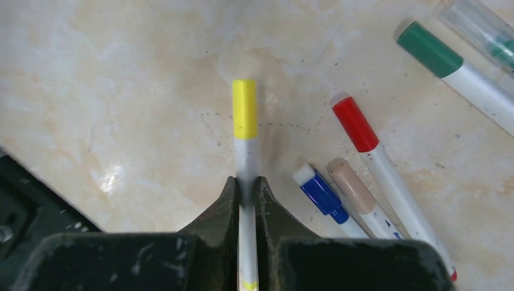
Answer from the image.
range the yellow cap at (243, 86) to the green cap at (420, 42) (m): 0.090
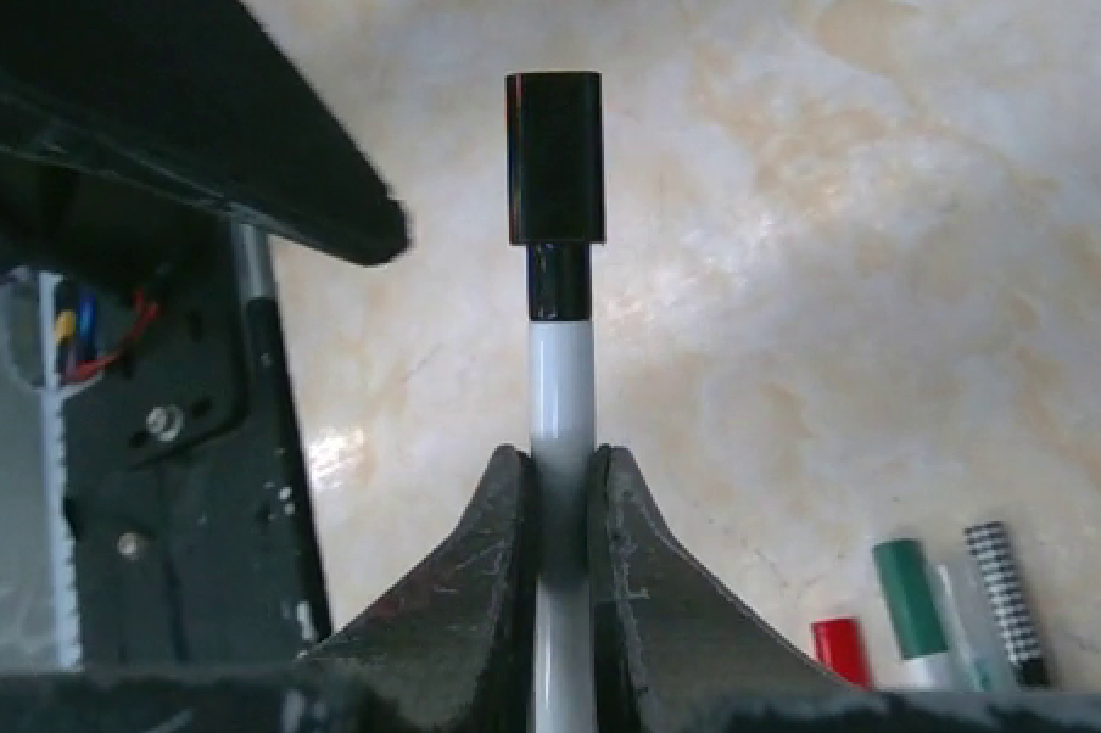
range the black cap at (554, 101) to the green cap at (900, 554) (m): 0.187
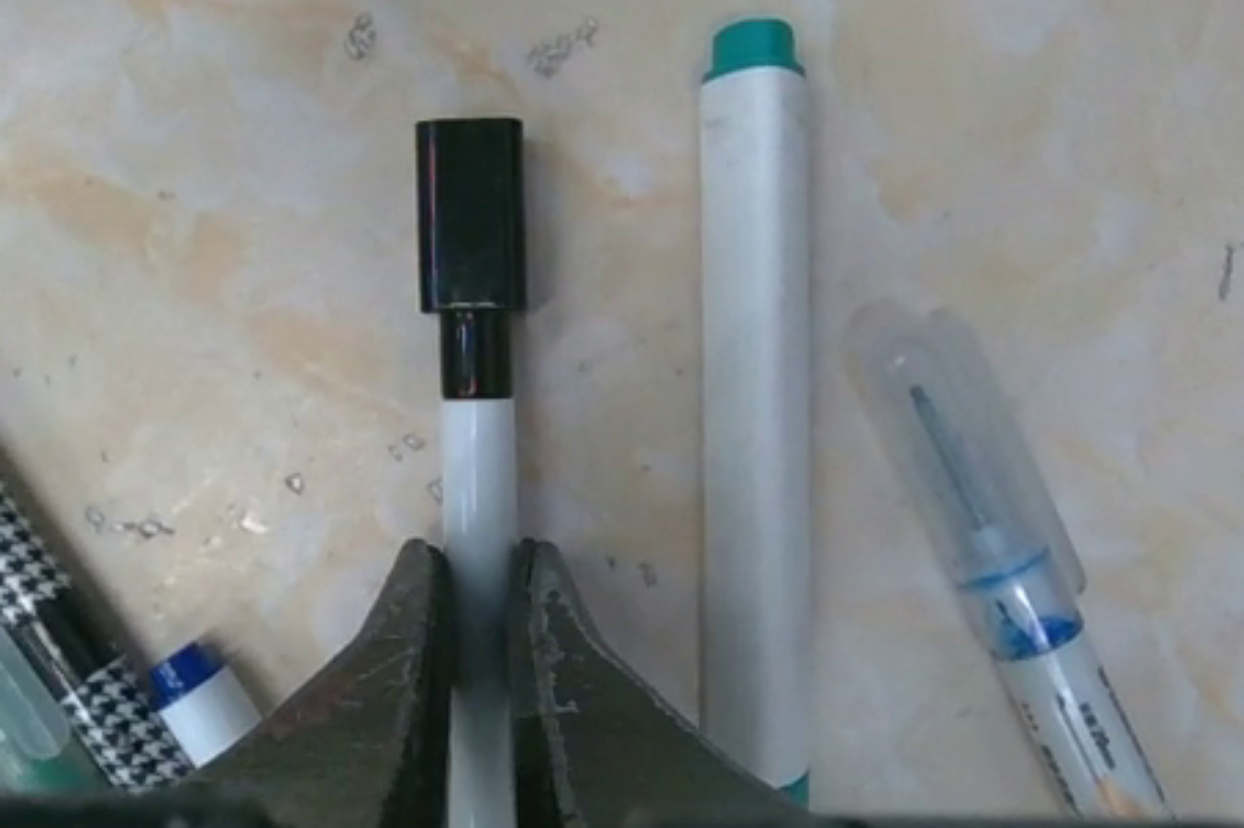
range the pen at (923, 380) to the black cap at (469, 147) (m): 0.065
